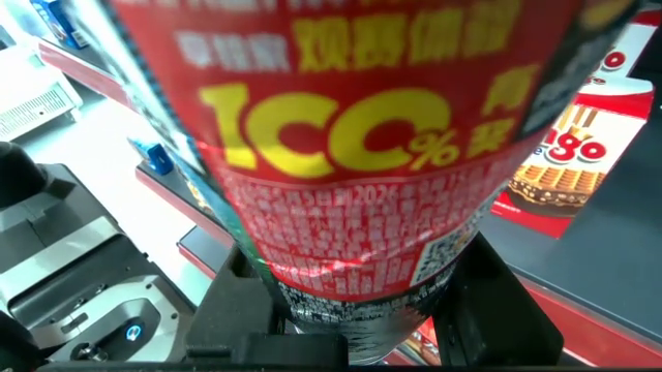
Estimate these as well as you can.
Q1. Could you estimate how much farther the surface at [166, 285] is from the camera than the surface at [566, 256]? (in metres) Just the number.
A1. 0.140

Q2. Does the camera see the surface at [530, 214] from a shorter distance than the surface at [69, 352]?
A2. yes

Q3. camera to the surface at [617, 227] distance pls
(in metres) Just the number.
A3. 0.294

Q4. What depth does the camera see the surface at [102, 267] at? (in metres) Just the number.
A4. 0.453

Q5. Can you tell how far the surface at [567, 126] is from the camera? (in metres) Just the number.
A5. 0.225

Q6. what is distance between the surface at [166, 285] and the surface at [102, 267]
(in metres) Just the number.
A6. 0.104

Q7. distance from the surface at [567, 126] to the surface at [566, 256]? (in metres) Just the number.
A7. 0.121

